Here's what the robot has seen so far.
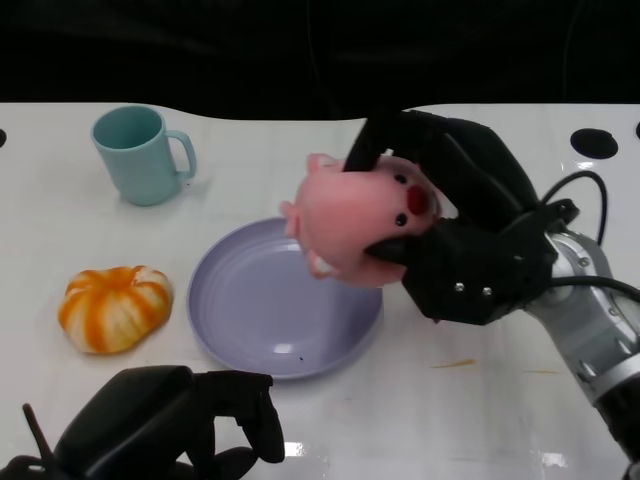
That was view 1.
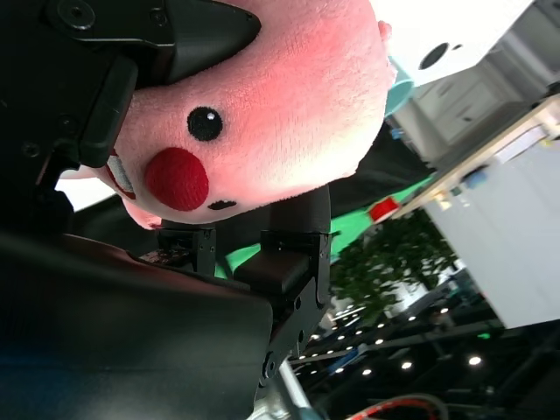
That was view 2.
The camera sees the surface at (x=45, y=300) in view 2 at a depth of 5.2 cm.
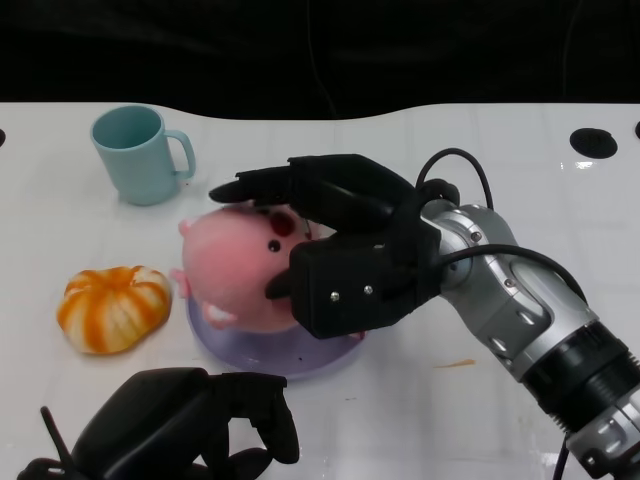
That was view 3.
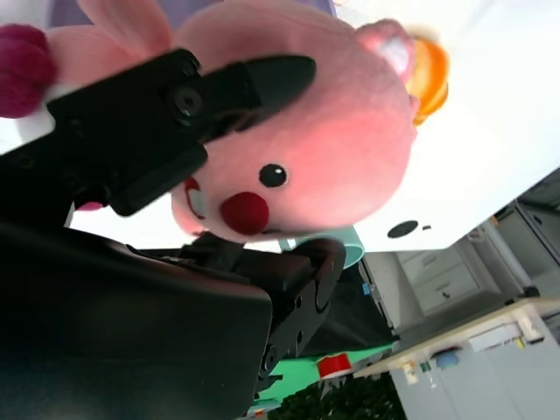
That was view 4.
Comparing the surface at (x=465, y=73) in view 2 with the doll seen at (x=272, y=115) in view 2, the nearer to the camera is the doll seen at (x=272, y=115) in view 2.
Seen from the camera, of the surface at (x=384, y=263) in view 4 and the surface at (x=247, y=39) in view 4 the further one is the surface at (x=384, y=263) in view 4.
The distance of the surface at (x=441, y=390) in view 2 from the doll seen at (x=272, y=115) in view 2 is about 416.6 cm.
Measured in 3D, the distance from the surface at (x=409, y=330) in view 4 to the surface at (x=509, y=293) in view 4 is 58.2 cm.
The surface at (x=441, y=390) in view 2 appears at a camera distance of 346.1 cm.
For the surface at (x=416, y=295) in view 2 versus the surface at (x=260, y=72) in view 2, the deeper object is the surface at (x=416, y=295) in view 2.
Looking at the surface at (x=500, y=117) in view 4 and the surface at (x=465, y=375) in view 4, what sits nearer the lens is the surface at (x=500, y=117) in view 4.
